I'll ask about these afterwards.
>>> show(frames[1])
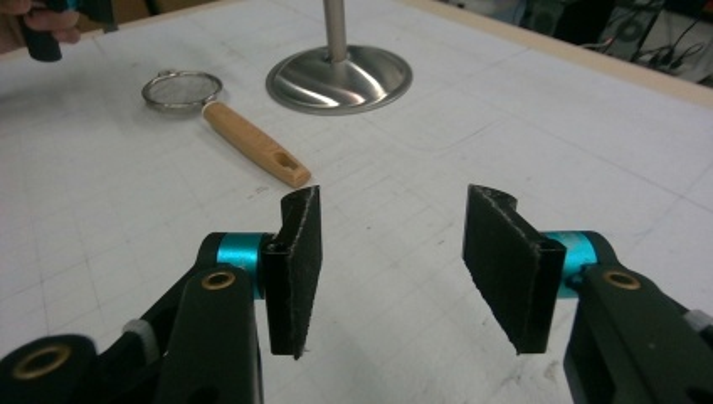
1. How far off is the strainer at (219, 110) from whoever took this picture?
11.8 in
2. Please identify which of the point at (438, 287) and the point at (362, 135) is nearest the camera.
The point at (438, 287)
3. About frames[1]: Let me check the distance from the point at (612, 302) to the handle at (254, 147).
9.7 in
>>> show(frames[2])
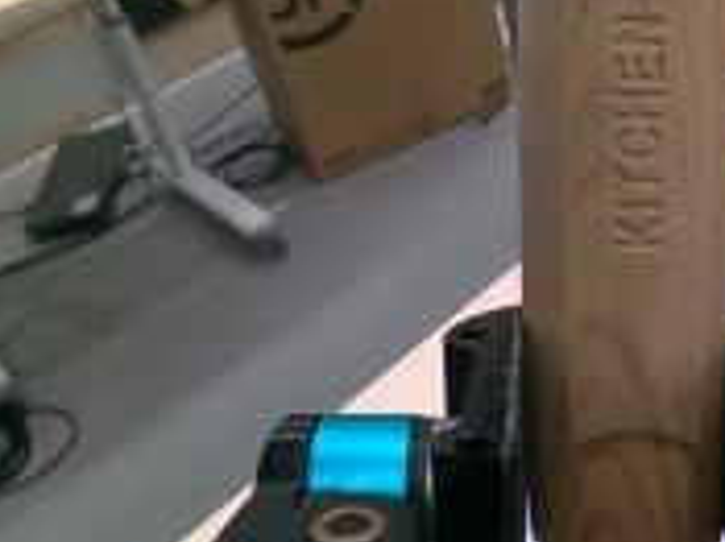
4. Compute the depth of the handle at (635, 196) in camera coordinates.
3.6 in
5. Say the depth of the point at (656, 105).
3.5 in
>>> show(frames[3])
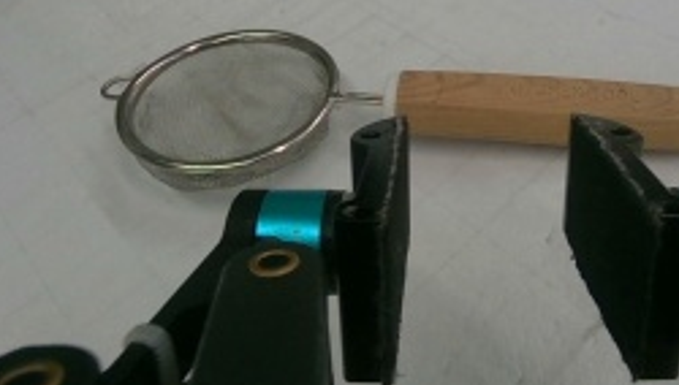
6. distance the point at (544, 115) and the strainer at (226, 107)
4.4 in
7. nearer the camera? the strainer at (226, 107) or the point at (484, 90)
The point at (484, 90)
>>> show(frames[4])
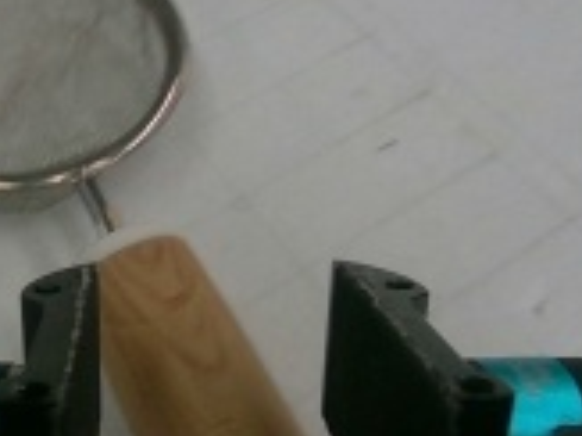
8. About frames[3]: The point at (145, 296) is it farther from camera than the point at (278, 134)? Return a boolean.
False
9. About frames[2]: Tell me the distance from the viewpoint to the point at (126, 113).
97.3 in
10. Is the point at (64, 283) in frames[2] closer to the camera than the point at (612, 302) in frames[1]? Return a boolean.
False
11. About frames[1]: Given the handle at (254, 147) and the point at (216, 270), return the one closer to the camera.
The point at (216, 270)
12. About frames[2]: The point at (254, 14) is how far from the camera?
72.5 in
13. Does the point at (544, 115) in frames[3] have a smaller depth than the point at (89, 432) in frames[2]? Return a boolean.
True
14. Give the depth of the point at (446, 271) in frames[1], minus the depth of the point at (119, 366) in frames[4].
4.0 in
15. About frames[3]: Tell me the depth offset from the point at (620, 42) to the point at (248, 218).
-4.6 in
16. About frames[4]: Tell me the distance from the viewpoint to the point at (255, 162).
6.3 in
